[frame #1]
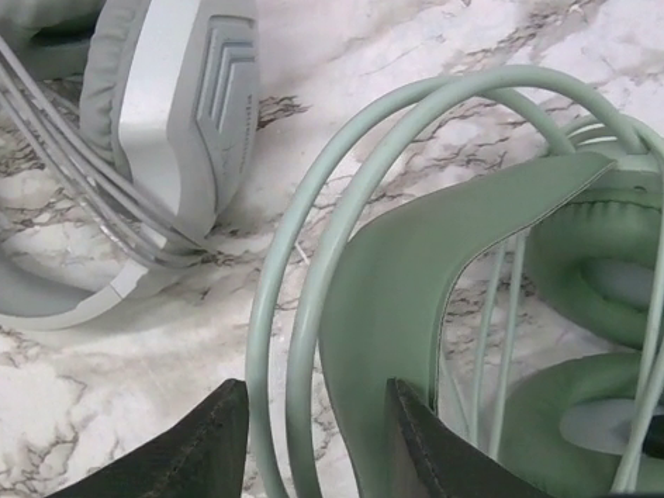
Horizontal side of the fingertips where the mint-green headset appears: right
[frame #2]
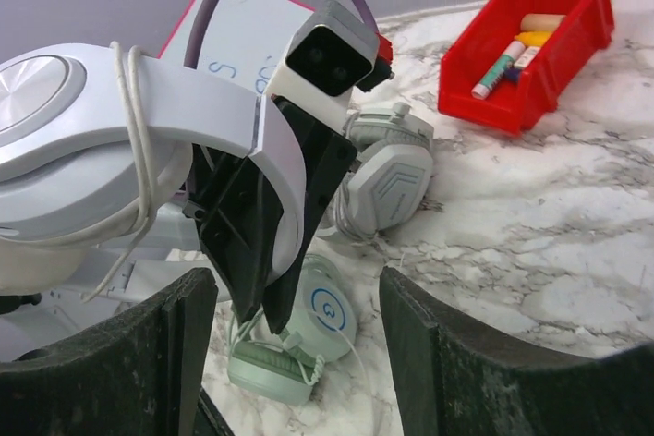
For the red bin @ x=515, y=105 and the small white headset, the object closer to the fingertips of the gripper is the small white headset.
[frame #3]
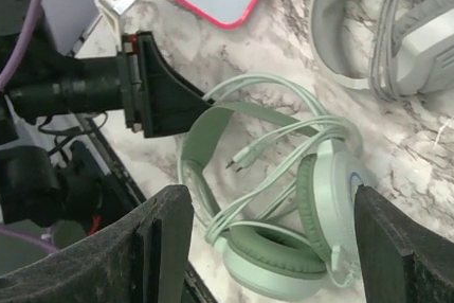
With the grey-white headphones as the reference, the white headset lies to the left in the picture.
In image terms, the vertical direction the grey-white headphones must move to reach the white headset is down.
